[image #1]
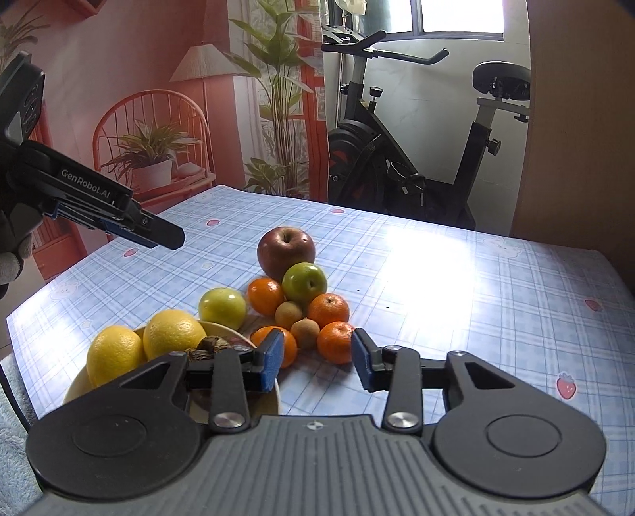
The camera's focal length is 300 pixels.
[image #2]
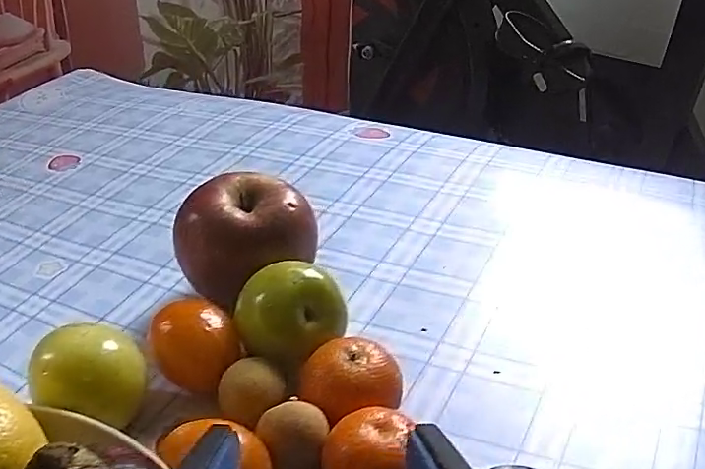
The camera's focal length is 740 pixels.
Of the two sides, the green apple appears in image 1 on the left.
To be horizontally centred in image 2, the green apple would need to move right.
